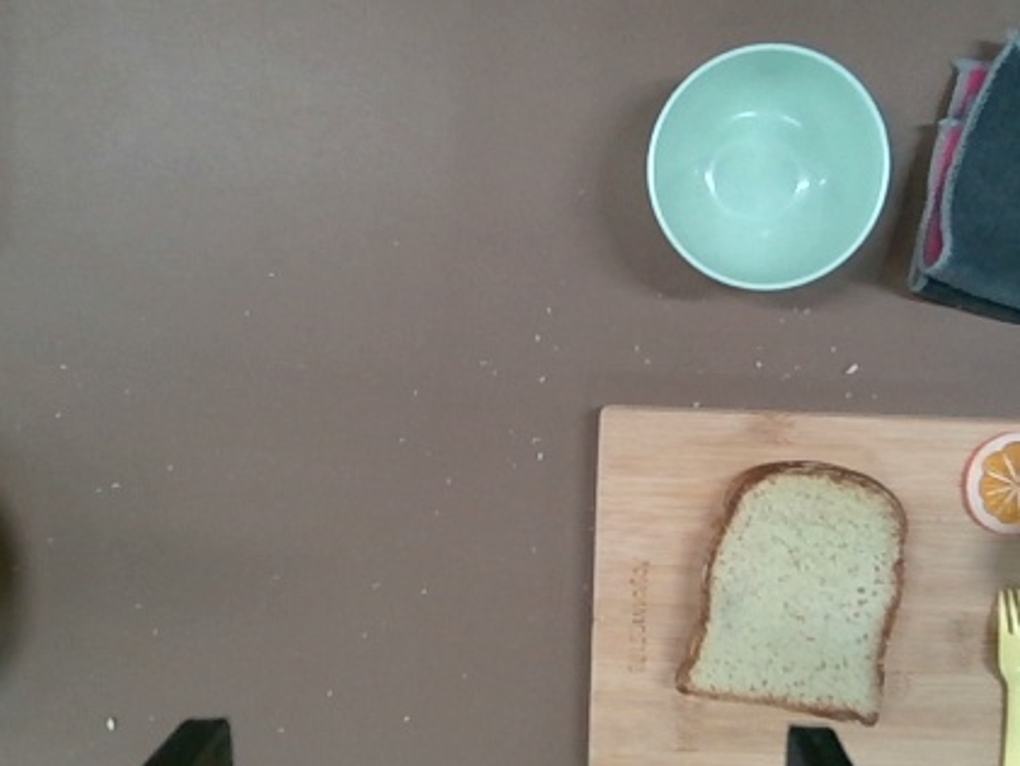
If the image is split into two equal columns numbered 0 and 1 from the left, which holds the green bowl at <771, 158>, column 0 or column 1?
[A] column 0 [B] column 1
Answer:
B
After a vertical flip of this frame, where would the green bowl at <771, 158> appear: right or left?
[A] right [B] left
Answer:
A
